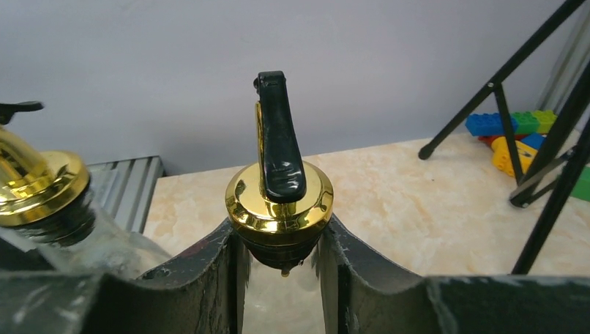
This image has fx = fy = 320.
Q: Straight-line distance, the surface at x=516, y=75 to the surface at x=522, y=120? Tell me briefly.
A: 12.9 cm
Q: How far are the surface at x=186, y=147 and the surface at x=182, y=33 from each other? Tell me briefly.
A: Just about 19.2 cm.
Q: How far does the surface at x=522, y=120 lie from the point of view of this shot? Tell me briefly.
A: 47.7 cm or so.
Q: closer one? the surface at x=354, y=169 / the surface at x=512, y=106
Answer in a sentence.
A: The surface at x=354, y=169 is closest.
